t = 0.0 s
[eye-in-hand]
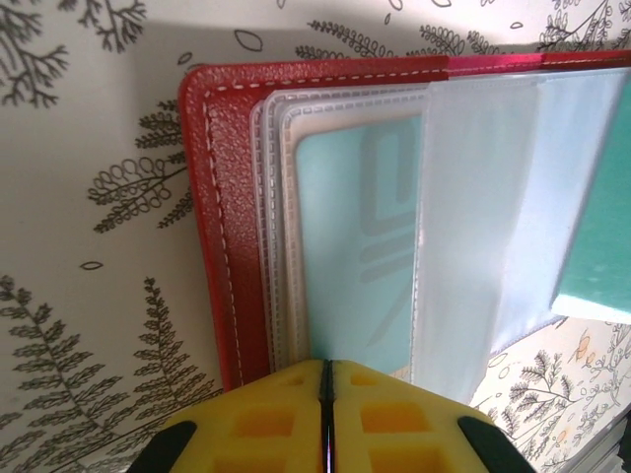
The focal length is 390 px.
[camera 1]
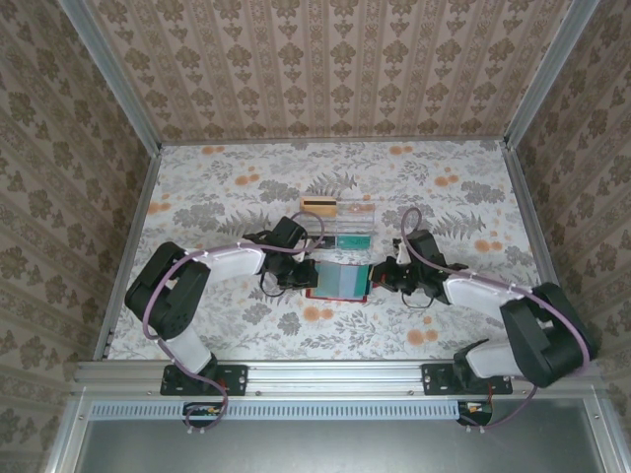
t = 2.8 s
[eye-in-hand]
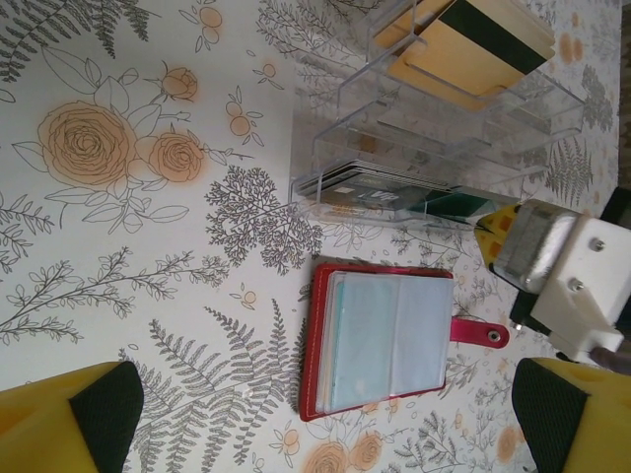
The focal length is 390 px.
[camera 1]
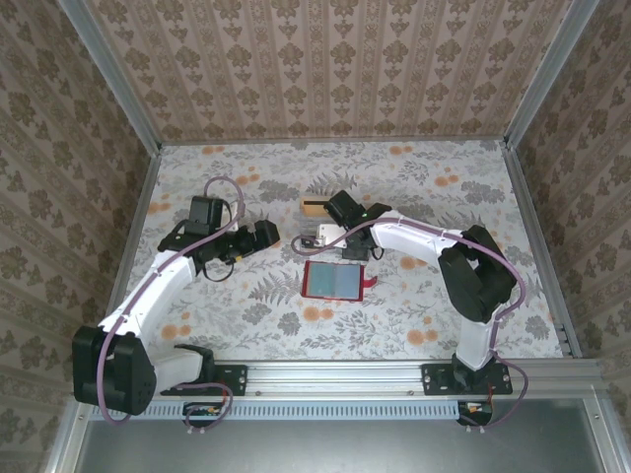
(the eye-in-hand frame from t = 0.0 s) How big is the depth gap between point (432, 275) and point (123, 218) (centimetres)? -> I'd say 3.6 cm.
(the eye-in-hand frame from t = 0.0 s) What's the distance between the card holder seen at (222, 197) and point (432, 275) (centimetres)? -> Around 6.2 cm.
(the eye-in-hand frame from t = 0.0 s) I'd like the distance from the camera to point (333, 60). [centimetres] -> It's roughly 7.3 cm from the lens.
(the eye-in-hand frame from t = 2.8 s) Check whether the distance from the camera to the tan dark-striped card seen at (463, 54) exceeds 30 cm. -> no
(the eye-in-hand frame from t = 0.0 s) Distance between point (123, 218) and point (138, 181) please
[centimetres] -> Roughly 0.7 cm.
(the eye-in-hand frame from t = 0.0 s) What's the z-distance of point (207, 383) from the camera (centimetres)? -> That's 8.8 cm.
